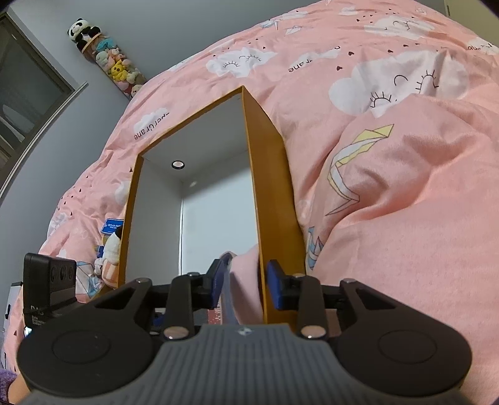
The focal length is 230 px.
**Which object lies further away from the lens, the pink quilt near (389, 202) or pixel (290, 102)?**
Pixel (290, 102).

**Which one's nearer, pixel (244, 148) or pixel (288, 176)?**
Pixel (288, 176).

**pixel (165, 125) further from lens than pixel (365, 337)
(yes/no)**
Yes.

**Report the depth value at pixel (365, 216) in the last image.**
About 6.5 inches.

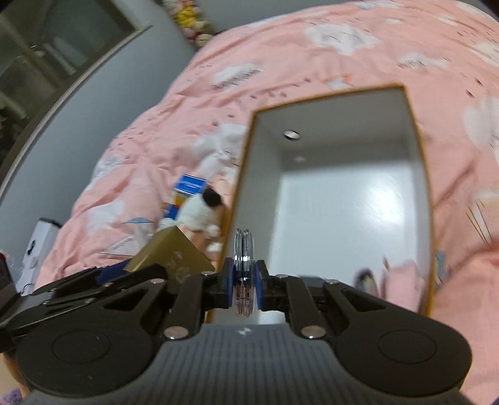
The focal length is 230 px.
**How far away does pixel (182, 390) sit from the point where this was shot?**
About 1.4 inches.

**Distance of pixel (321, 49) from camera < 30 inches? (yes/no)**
Yes.

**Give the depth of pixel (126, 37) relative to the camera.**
About 52.7 inches.

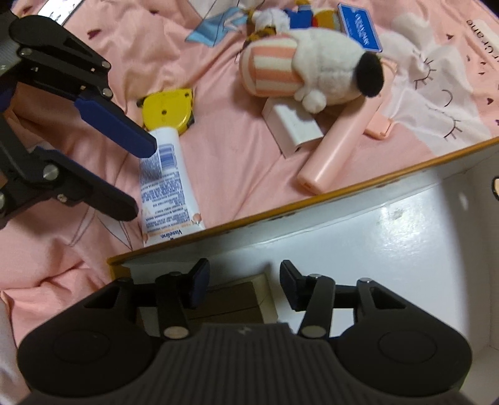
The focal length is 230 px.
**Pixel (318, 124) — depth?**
About 8.4 inches.

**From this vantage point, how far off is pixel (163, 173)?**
About 8.1 inches.

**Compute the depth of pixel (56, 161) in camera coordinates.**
About 3.0 inches.

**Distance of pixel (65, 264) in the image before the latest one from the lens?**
About 14.2 inches.

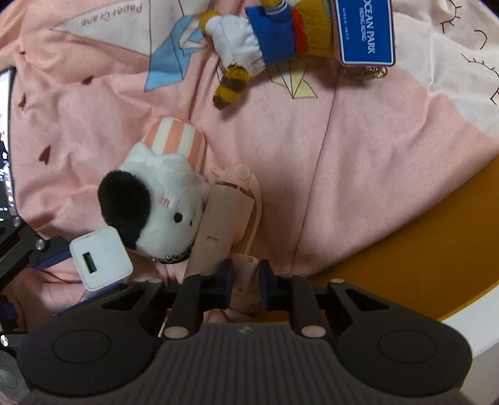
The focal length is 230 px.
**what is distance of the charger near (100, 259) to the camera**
About 4.3 inches.

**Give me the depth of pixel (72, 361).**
About 1.3 inches.

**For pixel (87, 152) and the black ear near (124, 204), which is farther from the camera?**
Pixel (87, 152).

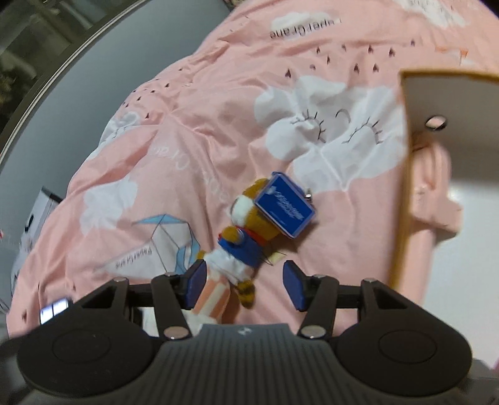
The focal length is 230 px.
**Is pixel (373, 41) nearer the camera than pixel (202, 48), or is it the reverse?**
Pixel (373, 41).

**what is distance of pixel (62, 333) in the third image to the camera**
About 1.7 inches.

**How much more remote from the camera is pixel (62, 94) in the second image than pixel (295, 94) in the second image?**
About 23.9 inches.

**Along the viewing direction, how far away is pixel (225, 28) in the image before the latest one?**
About 4.4 inches.

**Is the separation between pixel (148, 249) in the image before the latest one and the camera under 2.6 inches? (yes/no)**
No.

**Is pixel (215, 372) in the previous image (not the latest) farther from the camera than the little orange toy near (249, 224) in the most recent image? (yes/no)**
No.

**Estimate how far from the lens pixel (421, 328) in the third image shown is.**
About 1.8 inches.

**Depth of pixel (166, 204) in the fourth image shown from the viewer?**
About 5.1 inches.

